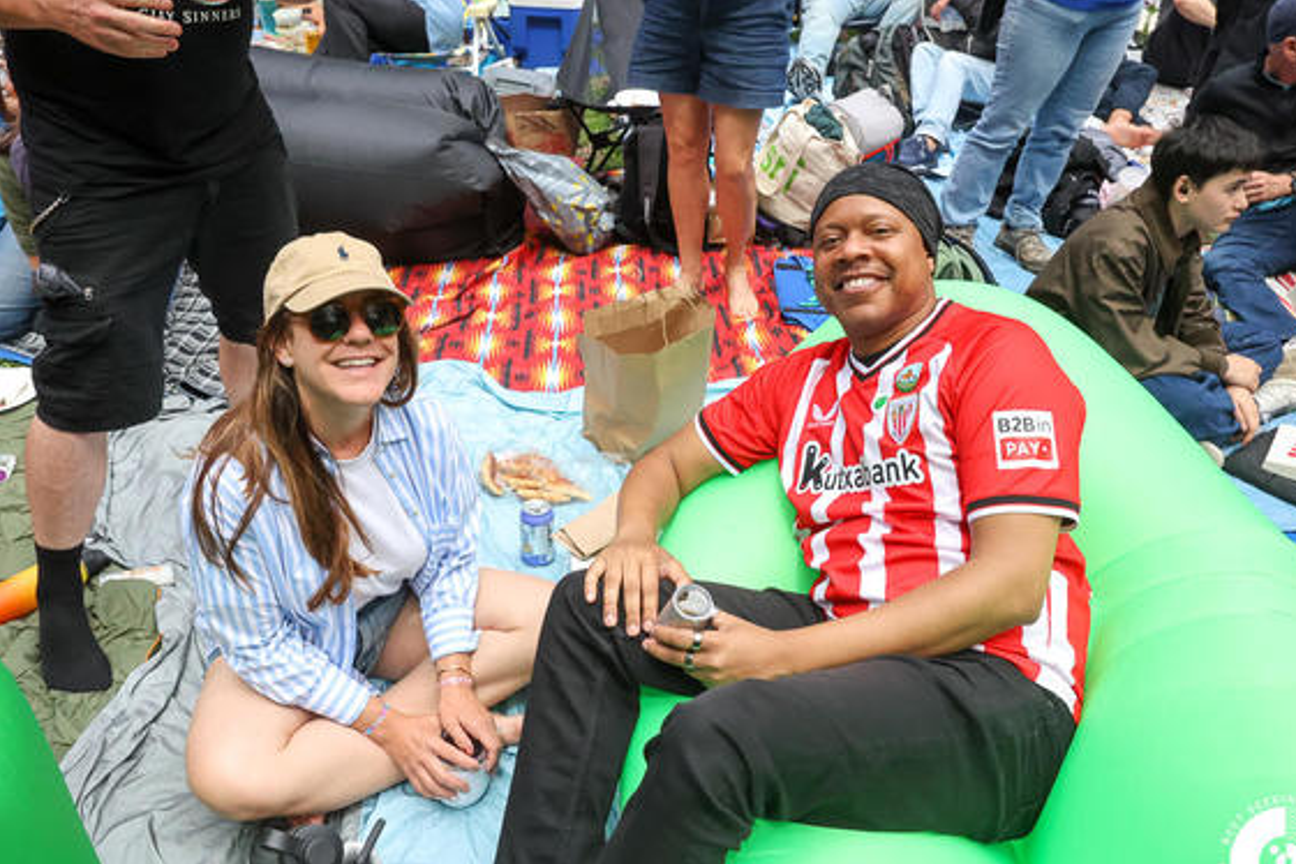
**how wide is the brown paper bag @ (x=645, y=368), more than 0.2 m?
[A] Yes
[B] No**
A

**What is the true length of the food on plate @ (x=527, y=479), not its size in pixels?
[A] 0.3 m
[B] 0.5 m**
A

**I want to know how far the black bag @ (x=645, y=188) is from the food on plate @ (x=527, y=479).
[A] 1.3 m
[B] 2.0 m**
A

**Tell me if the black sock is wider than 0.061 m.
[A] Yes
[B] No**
A

